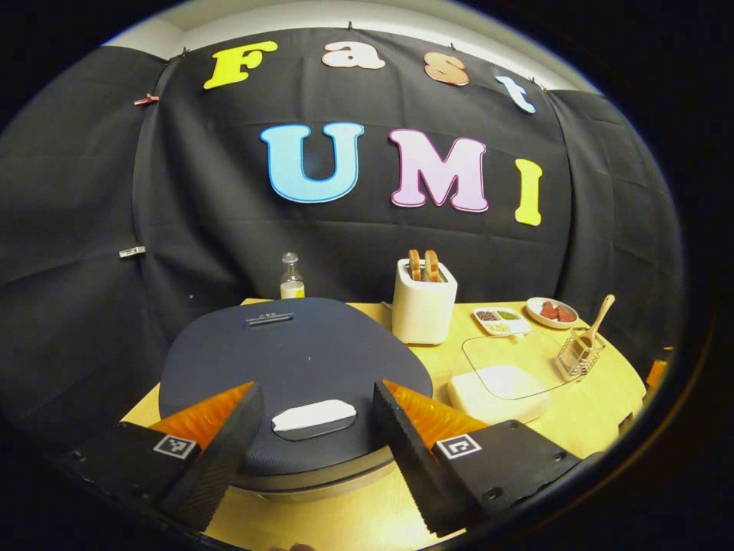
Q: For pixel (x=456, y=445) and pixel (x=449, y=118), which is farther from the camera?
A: pixel (x=449, y=118)
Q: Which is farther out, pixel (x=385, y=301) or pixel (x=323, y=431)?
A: pixel (x=385, y=301)
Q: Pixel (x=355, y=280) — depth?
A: 77.8 centimeters
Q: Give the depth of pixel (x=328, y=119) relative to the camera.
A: 63.4 centimeters
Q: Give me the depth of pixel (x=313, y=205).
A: 70.1 centimeters
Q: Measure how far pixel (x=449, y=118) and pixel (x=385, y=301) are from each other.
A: 77.7 centimeters
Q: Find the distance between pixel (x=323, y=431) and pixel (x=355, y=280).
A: 66.5 centimeters
